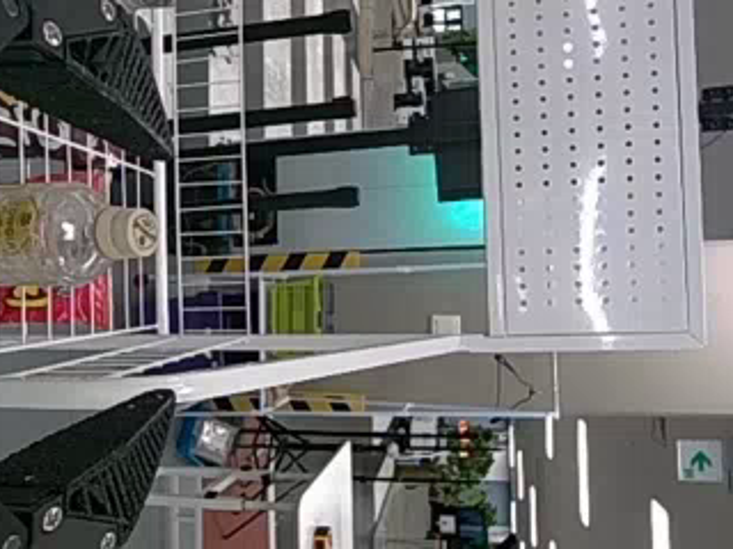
### Given the spot at <328, 92> and the spot at <564, 268>, return the one farther from the camera.
spot at <328, 92>

### depth from camera for the spot at <379, 51>
Measure in feet. Roughly is fine. Just the number.
22

### Please tell me the depth of the green sign as seen from the camera. Measure in feet. Roughly is fine. Just the number. Don't guess: give NOT_FOUND if it isn't shown.
9

### Locate the cream cap and estimate the distance from the camera (feet). Don't guess: give NOT_FOUND if it isn't shown.
<127, 232>, 1 foot

